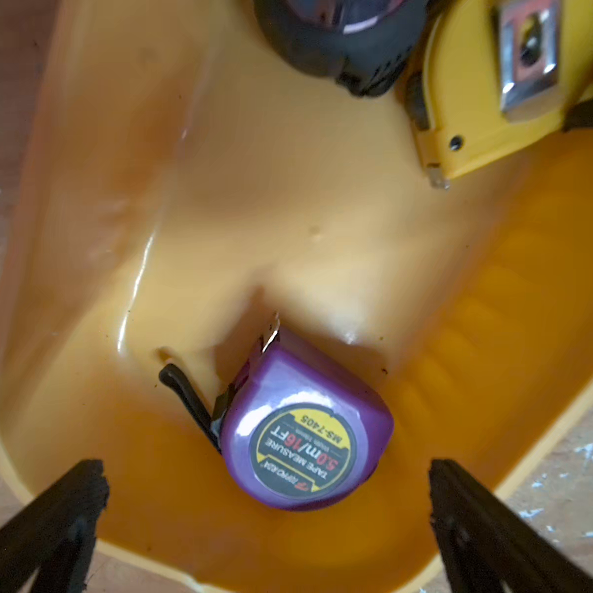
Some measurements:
How far must the end effector travel sideways and vertically to aim directly at the black tape measure at pixel <342, 31> in centimetres? Roughly is fine. Answer in JSON. Positive means right and up.
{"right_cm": 2, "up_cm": 11}

How far do the fingertips need to slide left or right to match up with the purple tape measure at pixel <300, 441> in centimetres? Roughly is fine. Answer in JSON. Positive means right.
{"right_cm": 2}

How far across, left or right, is the yellow tape measure at pixel <501, 87> from the jaws in centimetres? Roughly is fine. Answer in JSON. Count right as positive.
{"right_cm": 8}

How much approach distance remains between the fingertips and the black tape measure at pixel <342, 31> in centimetres? Roughly is fine. Answer in JSON.
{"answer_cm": 6}

wrist camera vertical offset from the gripper's centerline to the yellow tape measure at pixel <501, 87>
[centimetres] Roughly is fine. Answer in JSON. Use signs: + is up.
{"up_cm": 9}

